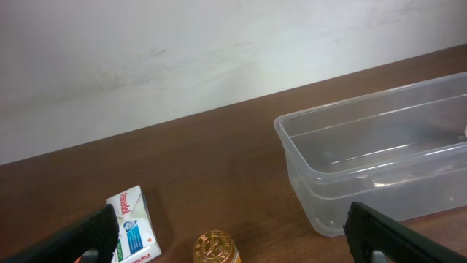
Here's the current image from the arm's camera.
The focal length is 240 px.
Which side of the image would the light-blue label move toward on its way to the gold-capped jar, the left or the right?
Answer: right
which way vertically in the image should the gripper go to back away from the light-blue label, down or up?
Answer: up
